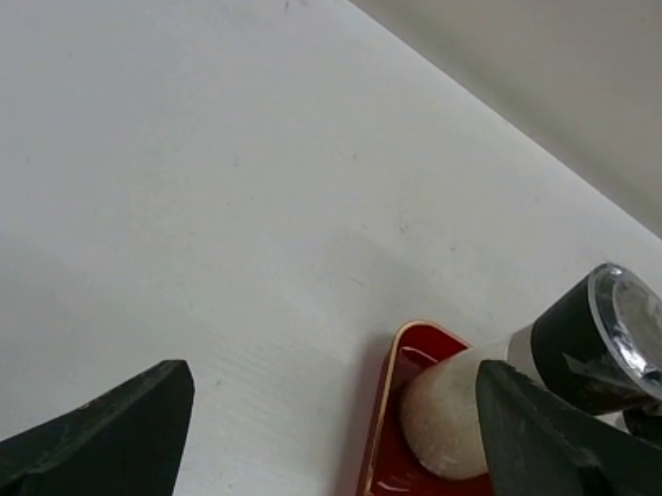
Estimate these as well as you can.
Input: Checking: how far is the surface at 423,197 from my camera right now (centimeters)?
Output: about 45.7 cm
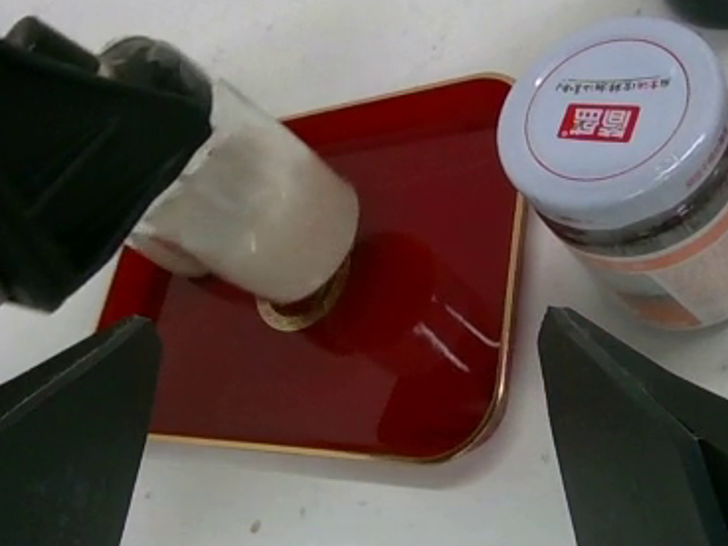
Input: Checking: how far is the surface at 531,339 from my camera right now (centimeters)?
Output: about 29.3 cm
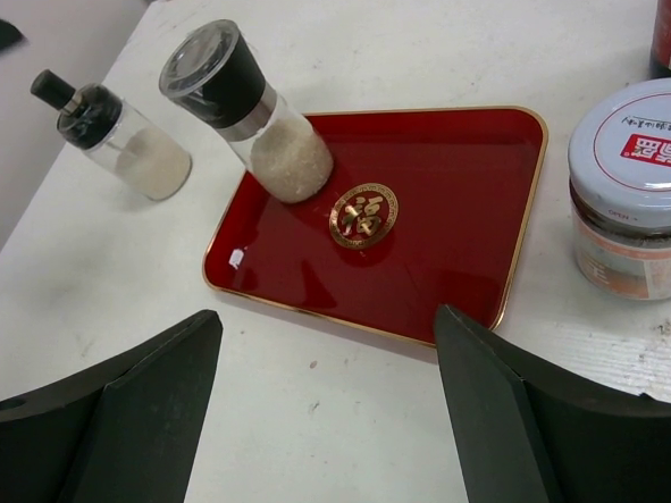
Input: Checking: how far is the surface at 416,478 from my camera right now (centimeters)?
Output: about 23.7 cm
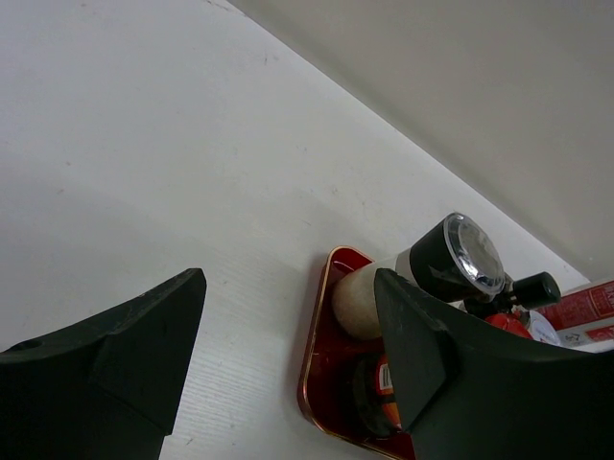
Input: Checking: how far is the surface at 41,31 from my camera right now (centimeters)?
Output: about 30.2 cm
